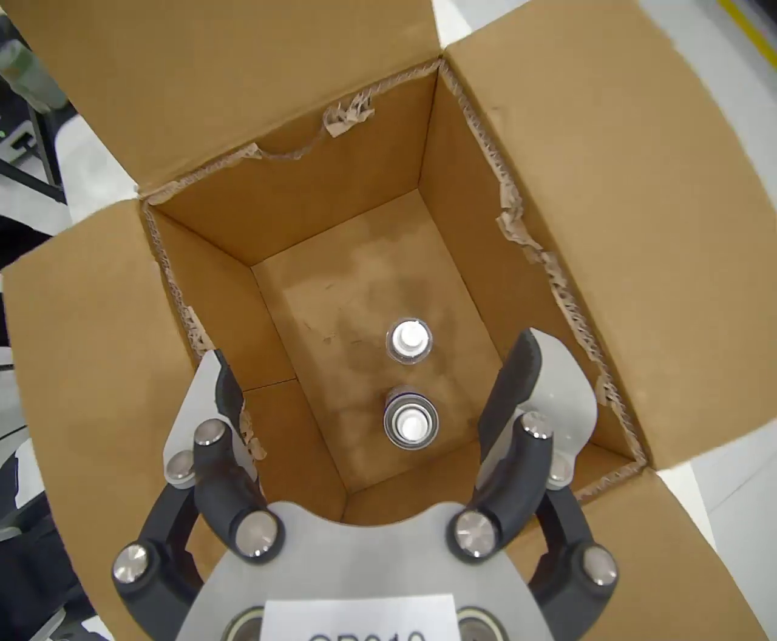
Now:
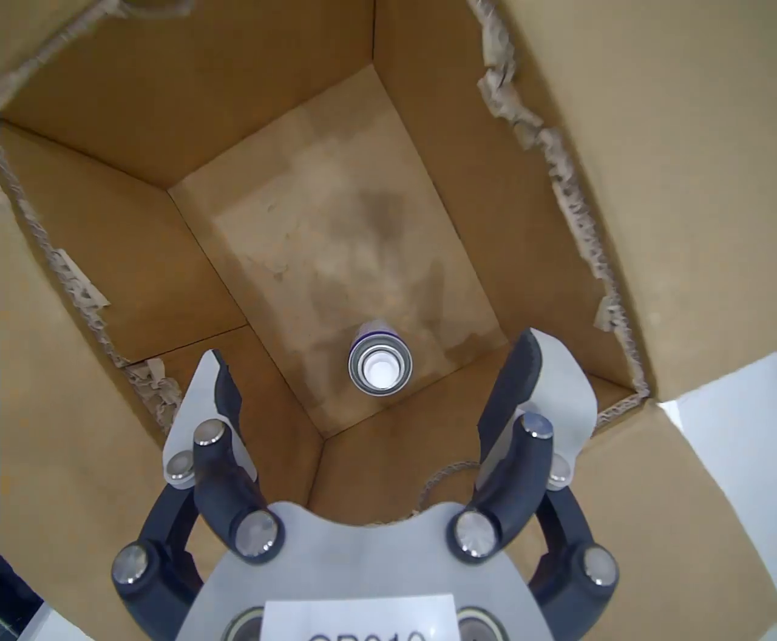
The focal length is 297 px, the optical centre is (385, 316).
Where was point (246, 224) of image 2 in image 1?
[308, 297]
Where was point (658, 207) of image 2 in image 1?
[635, 308]
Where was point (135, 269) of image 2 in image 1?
[229, 326]
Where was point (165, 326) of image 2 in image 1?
[244, 373]
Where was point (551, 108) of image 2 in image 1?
[548, 239]
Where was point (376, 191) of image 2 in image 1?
[414, 279]
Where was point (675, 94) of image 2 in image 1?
[641, 229]
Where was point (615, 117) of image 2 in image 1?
[595, 245]
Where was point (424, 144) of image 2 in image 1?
[455, 247]
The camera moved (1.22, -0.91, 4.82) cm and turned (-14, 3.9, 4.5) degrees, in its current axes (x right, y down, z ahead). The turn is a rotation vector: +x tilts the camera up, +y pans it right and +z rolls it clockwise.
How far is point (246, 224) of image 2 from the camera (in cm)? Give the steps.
In image 1: (308, 297)
Lens distortion: small
Corrected for the turn = (308, 297) rotated by (14, -3.9, -4.5) degrees = (278, 228)
Disparity in x = 278 - 246 = 32 px
Pixels from centre = 278 - 385 = -107 px
Depth = (focal length · move right - pixels from centre · move ahead) / disparity = (297 · 1.22 - (-107) · 4.82) / 32 = (362.34 - (-515.74)) / 32 = 878.08 / 32 = 27.4 cm
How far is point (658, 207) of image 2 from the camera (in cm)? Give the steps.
In image 1: (635, 308)
Lens distortion: too large to triangulate
Depth ≈ 12.5 cm
